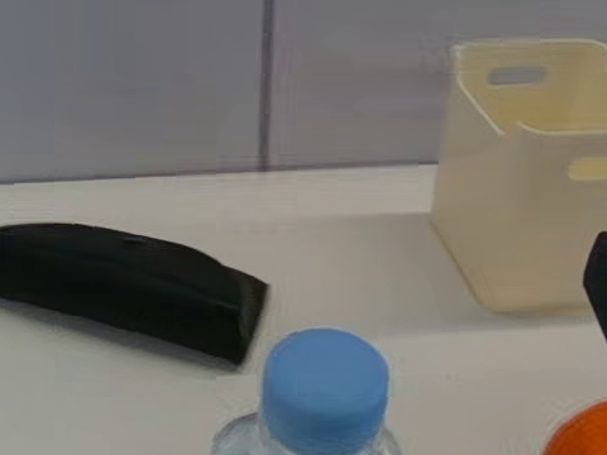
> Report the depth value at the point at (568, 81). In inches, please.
The depth is 21.1in.
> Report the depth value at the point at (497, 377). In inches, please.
The depth is 17.8in.
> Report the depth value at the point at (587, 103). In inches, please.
The depth is 21.0in.
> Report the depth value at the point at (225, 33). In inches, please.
The depth is 22.0in.
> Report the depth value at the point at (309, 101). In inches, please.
The depth is 23.6in.
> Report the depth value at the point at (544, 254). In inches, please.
The depth is 18.6in.
